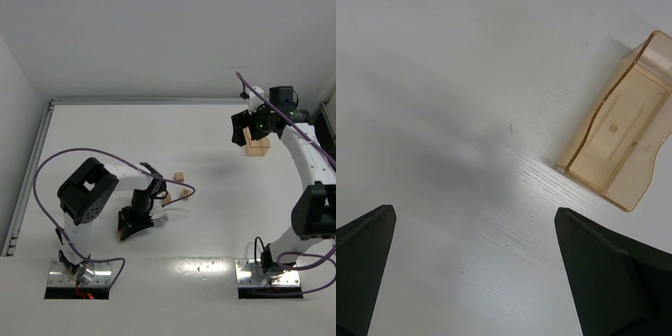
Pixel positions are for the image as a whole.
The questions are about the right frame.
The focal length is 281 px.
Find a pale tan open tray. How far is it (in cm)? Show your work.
Location: (622, 149)
Edges: (599, 93), (668, 137)
Size in the image = √((668 - 599)² + (137 - 93)²) = 82 px
Physical size ≈ 8.8 cm
Distance = focal length · physical size / size in the image = 281 · 8.8 / 82 = 30.2 cm
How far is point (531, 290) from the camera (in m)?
0.356
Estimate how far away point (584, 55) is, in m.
0.323
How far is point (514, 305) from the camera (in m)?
0.359
